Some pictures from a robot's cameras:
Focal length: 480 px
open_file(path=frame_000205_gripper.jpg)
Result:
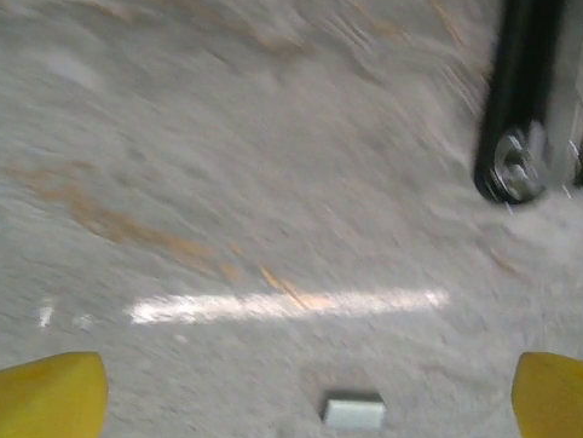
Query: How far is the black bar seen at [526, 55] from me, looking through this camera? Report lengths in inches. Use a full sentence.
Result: The estimated depth of the black bar seen at [526, 55] from the camera is 6.8 inches.
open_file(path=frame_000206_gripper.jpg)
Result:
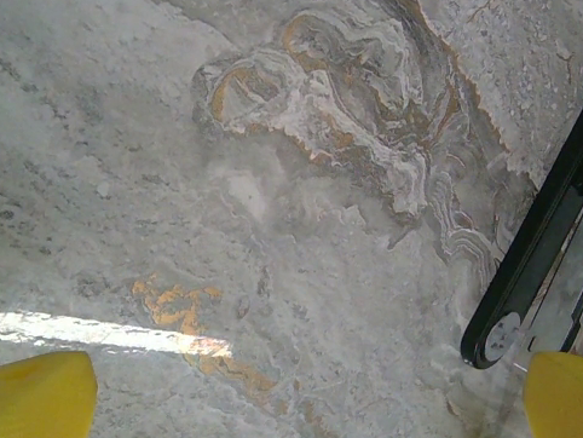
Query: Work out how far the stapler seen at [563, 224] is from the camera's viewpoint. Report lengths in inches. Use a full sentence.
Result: From the lens, the stapler seen at [563, 224] is about 8.9 inches away.
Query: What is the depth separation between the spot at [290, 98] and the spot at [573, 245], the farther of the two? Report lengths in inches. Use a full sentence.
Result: The difference in camera distance, the spot at [573, 245] minus the spot at [290, 98], is 3.4 inches.
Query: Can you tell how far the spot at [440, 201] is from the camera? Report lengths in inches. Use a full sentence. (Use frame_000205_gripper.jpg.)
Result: Relative to the camera, the spot at [440, 201] sits at a depth of 7.6 inches.
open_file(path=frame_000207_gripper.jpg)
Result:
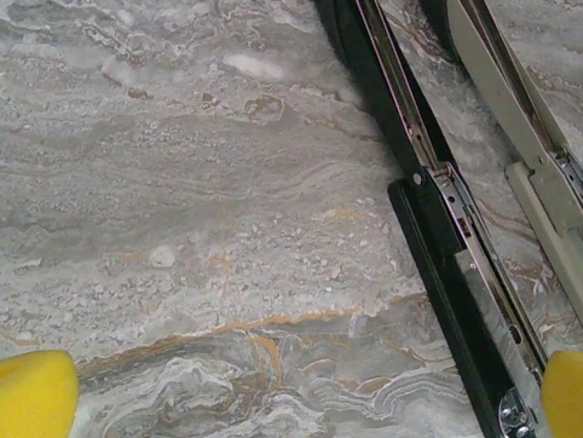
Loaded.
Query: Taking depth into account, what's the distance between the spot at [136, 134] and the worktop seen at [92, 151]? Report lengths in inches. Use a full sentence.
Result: The estimated distance from the worktop seen at [92, 151] to the spot at [136, 134] is 0.8 inches.
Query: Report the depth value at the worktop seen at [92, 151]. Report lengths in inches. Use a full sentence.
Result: The camera is separated from the worktop seen at [92, 151] by 8.7 inches.
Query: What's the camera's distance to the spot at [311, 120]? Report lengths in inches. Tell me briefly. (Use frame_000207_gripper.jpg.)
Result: The scene depth at the spot at [311, 120] is 10.1 inches.
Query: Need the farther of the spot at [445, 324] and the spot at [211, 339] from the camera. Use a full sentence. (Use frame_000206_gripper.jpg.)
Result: Of the spot at [445, 324] and the spot at [211, 339], the more distant from the viewpoint is the spot at [445, 324].
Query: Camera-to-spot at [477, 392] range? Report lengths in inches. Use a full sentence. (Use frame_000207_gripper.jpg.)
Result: In camera coordinates, the spot at [477, 392] has a depth of 9.2 inches.
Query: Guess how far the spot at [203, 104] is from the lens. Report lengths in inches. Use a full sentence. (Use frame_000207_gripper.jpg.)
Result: In camera coordinates, the spot at [203, 104] has a depth of 9.5 inches.
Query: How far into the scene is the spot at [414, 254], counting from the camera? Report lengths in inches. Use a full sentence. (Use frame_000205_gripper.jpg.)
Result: The camera's distance to the spot at [414, 254] comes out to 7.8 inches.
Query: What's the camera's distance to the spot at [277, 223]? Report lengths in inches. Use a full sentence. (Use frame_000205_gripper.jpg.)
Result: The estimated depth of the spot at [277, 223] from the camera is 7.1 inches.
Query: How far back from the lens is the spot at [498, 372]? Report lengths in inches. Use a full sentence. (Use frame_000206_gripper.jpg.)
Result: The distance between the lens and the spot at [498, 372] is 10.8 inches.
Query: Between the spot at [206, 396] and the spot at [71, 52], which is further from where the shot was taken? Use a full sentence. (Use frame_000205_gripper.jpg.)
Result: Of the spot at [71, 52] and the spot at [206, 396], the one with the larger depth is the spot at [206, 396].
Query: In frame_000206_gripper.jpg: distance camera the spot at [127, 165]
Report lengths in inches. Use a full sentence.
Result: The spot at [127, 165] appears at a camera distance of 4.6 inches.
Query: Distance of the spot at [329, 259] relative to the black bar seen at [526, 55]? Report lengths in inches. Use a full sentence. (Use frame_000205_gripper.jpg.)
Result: As the crow flies, the black bar seen at [526, 55] to the spot at [329, 259] is 4.2 inches.
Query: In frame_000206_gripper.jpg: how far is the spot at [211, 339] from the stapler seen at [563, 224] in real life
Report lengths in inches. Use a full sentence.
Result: A straight line from the stapler seen at [563, 224] to the spot at [211, 339] would be 7.0 inches long.
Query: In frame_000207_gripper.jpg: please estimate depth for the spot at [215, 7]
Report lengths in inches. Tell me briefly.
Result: The spot at [215, 7] is at a depth of 10.3 inches.
